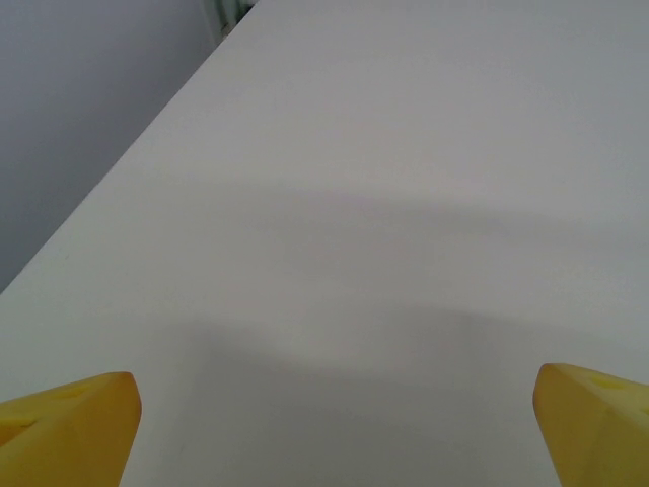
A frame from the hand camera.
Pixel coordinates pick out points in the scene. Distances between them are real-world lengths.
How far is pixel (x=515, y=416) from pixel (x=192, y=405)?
120 mm.
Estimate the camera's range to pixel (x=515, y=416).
141 mm.
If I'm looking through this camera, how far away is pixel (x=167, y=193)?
230 mm.
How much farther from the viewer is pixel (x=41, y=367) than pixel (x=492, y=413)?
25 mm.
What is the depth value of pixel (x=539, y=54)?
296 mm.
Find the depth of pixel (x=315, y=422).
145 mm.
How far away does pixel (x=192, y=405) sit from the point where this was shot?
152 mm.
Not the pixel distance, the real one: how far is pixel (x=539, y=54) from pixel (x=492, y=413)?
275 mm.
